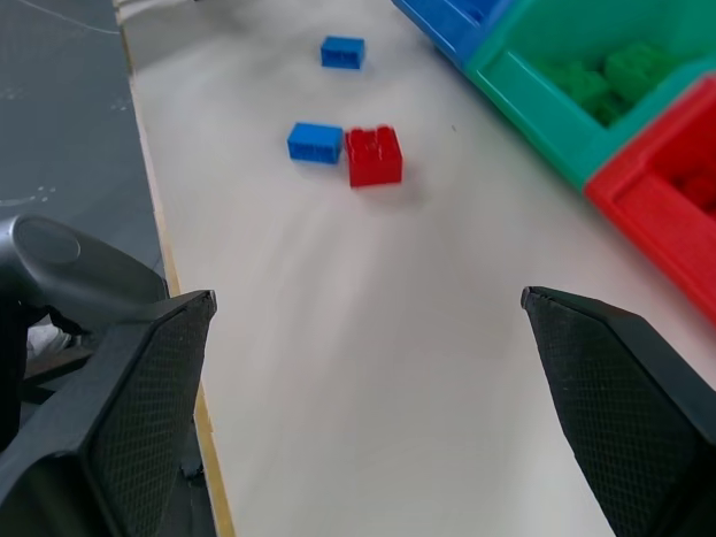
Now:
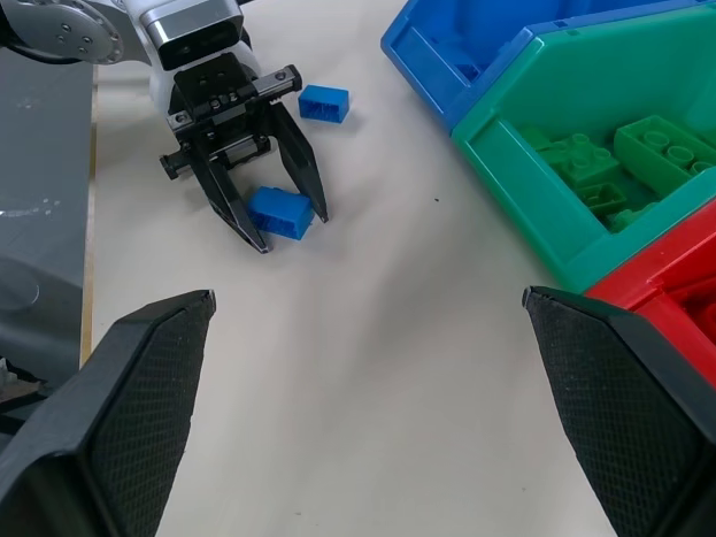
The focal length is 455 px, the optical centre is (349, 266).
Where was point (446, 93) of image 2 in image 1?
[456, 33]
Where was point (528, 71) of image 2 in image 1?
[530, 5]
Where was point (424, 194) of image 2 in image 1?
[442, 124]
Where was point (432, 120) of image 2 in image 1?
[441, 62]
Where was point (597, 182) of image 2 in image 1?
[592, 101]
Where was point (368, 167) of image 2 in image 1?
[389, 104]
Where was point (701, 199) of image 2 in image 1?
[680, 90]
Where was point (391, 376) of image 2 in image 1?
[431, 266]
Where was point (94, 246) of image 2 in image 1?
[159, 180]
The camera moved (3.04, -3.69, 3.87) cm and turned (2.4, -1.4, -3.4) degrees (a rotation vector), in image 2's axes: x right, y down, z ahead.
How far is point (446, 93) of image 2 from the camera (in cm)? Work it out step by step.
In image 1: (456, 33)
Lens distortion: small
With the camera's turn undone = (456, 33) rotated by (-2.4, 1.4, 3.4) degrees = (478, 62)
Shift in x = 478 - 446 = 32 px
Pixels from centre = 478 - 349 = 129 px
Depth = (focal length × move right - pixels from centre × move ahead) / shift = (455 × 3.04 - 129 × 3.87) / 32 = (1383.2 - 499.23) / 32 = 883.97 / 32 = 27.6 cm
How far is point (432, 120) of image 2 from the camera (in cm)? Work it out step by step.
In image 1: (441, 62)
Lens distortion: small
With the camera's turn undone = (441, 62) rotated by (-2.4, 1.4, 3.4) degrees = (462, 89)
Shift in y = 89 - 120 = -31 px
Pixels from centre = 89 - 266 = -177 px
Depth = (focal length × move down - pixels from centre × move ahead) / shift = (455 × (-3.69) - (-177) × 3.87) / (-31) = (-1678.95 - (-684.99)) / (-31) = -993.96 / (-31) = 32.1 cm
